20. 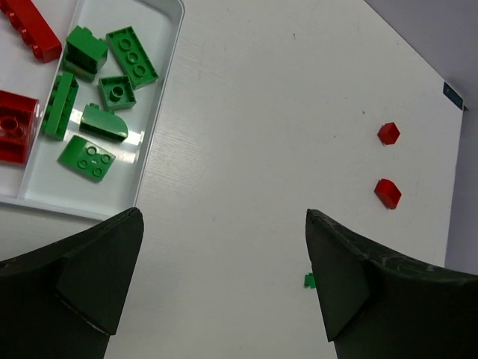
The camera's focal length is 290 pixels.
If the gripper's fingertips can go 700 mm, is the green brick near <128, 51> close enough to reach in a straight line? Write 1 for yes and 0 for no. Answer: 1
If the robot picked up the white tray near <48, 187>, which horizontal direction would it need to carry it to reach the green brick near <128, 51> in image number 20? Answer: Right.
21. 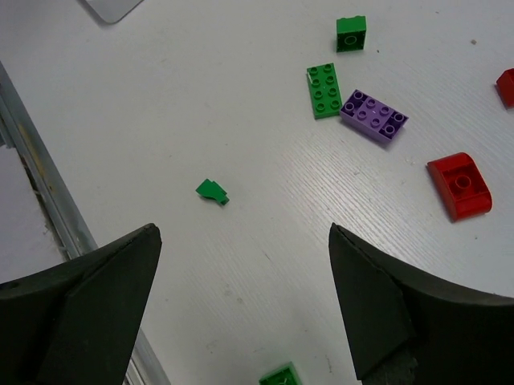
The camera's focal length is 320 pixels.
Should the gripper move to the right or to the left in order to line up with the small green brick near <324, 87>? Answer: Right.
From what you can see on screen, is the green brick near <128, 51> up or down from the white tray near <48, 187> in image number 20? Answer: Up.
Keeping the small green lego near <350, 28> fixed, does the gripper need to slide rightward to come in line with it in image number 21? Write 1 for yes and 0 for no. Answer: 1
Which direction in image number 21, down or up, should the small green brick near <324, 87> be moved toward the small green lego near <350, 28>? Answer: Up.
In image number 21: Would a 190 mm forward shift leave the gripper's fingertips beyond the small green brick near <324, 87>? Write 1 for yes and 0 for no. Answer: 0
